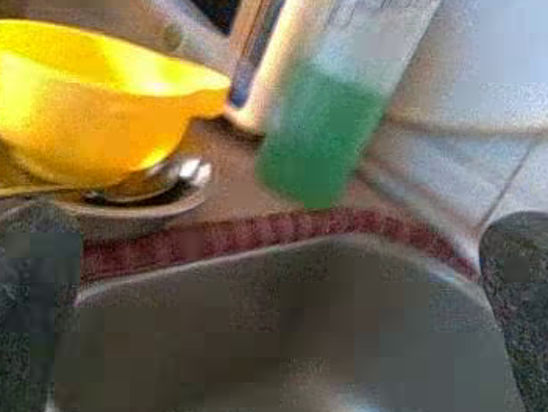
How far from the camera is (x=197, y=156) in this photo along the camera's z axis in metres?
0.33

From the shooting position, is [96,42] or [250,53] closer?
[96,42]

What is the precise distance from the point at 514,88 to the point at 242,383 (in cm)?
29.9

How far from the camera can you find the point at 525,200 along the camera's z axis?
49.3 centimetres

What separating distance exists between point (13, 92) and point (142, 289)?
10.5cm

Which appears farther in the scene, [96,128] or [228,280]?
[228,280]

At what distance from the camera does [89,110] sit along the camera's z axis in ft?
0.86

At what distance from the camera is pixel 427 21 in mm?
369

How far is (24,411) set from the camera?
7.5 centimetres

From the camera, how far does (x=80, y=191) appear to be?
28.3 cm

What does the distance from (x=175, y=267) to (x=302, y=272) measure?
12.1 cm

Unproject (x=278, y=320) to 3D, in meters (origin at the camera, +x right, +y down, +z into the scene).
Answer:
(0.002, 0.075, 0.418)

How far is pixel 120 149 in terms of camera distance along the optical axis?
27.9 cm

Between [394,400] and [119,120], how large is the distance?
0.990 ft

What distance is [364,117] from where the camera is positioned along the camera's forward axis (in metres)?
0.38

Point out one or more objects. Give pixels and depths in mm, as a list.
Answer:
- spoon (81, 189): 285 mm

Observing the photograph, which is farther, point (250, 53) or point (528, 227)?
point (250, 53)

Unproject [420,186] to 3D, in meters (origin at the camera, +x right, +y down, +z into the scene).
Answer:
(0.122, -0.017, 0.539)
